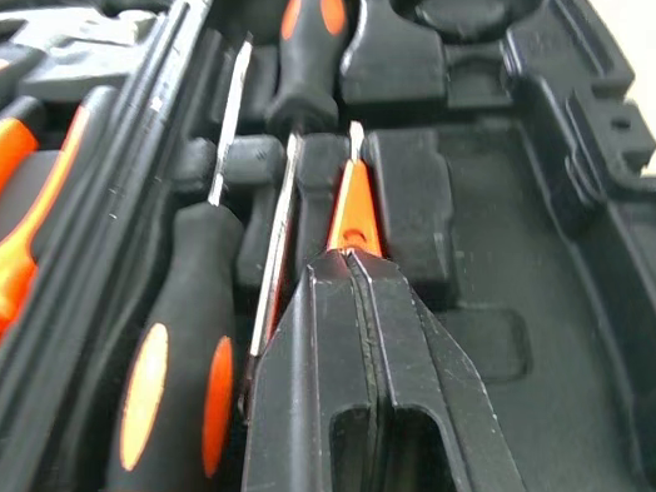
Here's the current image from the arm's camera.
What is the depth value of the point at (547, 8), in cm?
17.1 centimeters
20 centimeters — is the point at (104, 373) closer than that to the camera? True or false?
true
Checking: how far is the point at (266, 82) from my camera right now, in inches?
6.9 inches
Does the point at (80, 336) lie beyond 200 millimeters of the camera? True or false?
false
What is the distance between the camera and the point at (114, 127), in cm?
15.0 centimeters
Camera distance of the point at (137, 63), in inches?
7.2 inches
